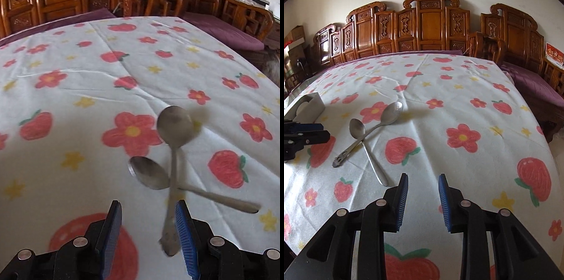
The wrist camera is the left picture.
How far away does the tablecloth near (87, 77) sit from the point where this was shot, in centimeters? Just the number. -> 28.8
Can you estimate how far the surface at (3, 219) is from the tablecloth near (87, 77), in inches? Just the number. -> 9.2
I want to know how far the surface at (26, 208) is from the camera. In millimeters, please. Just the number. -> 153
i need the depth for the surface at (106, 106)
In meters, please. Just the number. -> 0.245
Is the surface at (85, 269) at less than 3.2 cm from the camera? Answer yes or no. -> No.
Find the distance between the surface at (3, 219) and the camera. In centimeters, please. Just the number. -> 14.2
